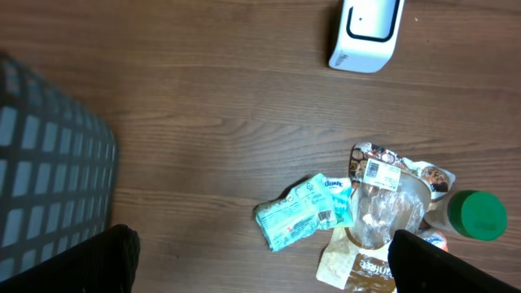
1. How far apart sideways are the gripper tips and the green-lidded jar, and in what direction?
27.9 cm to the right.
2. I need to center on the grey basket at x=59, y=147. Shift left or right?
Left.
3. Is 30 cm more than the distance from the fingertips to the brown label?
No.
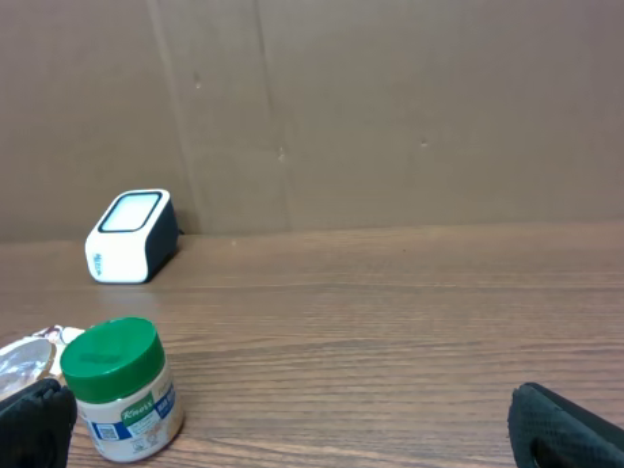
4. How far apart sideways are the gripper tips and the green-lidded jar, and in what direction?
12.5 cm to the left.
